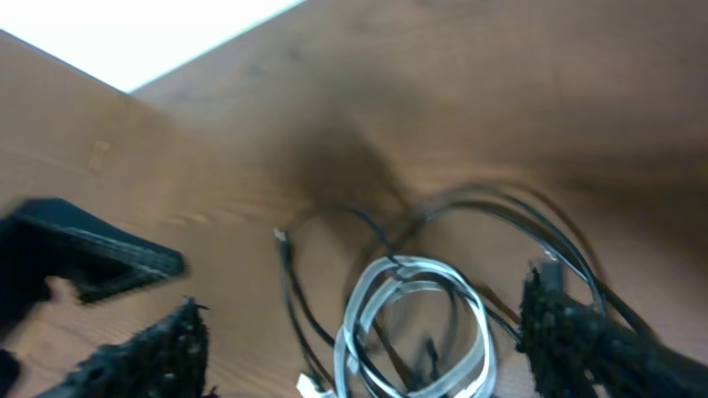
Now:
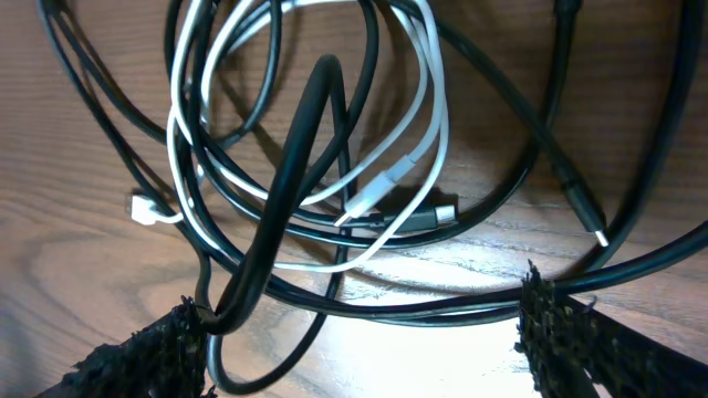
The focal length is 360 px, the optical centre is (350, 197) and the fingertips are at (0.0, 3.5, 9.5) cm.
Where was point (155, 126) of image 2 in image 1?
[326, 334]
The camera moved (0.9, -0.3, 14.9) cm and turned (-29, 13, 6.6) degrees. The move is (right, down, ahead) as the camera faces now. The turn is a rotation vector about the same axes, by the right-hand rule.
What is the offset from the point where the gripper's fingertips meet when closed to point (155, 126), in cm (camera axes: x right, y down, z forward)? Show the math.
In image 1: (326, 334)
Lens distortion: small
Corrected for the turn = (326, 334) rotated by (29, -13, -6.6) degrees = (249, 153)
Disparity in x = 249 − 155 = 94 px
Pixels from centre = 249 − 350 = -101 px
Depth = (focal length × move right − pixels from centre × move ahead) / disparity = (360 × 0.9 − (-101) × 14.9) / 94 = (324 − (-1504.9)) / 94 = 1828.9 / 94 = 19.5 cm
Right of the camera = (x − centre x) × depth / focal length = (155 − 350) × 19.5 / 360 = -10.6 cm
Down from the camera = (y − centre y) × depth / focal length = (126 − 197) × 19.5 / 360 = -3.8 cm
From the fingertips = (right, down, depth) − fingertips = (-10.6, -3.8, 19.5) − (0.0, 3.5, 9.5) = (-10.6, -7.3, 10.0) cm
Would closing now pinch that exact spot? no
